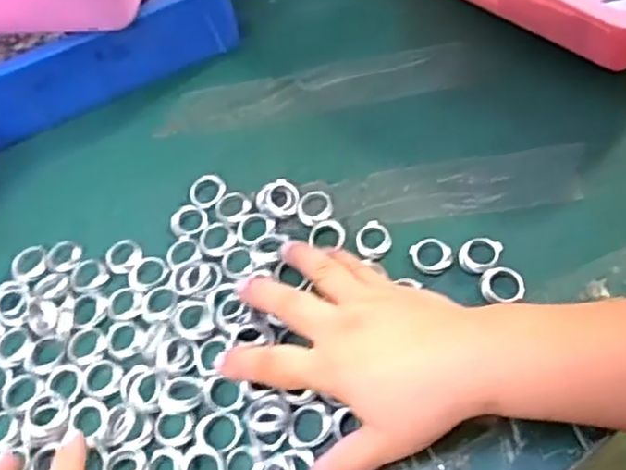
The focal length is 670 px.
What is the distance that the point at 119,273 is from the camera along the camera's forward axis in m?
0.455

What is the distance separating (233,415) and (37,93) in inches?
10.81

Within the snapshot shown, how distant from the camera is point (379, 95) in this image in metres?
0.485

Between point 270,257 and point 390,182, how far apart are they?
9.3 cm

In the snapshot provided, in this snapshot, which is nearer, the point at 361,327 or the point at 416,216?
the point at 361,327

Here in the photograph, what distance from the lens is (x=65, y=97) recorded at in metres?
0.512

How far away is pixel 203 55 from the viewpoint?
1.743ft

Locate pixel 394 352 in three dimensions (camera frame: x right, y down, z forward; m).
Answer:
(0.041, 0.058, 0.335)

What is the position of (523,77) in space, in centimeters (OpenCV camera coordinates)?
(15.1, -11.3, 45.8)

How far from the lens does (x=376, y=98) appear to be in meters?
0.485

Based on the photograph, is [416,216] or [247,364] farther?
[416,216]

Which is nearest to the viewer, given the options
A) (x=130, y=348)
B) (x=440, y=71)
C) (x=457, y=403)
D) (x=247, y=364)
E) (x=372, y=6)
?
(x=457, y=403)

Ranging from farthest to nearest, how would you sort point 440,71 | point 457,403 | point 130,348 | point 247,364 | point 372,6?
point 372,6
point 440,71
point 130,348
point 247,364
point 457,403

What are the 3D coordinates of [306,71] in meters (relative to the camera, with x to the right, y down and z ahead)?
(-0.004, -0.124, 0.504)

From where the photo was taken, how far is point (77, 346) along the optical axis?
436 millimetres

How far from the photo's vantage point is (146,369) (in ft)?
1.349

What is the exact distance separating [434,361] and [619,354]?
0.087m

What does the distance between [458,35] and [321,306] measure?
244 millimetres

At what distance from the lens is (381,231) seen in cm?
42.4

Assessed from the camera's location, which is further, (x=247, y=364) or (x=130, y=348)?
(x=130, y=348)

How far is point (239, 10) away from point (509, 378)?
0.385 metres

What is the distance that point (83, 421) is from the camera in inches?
16.25

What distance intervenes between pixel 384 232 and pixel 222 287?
4.13 inches
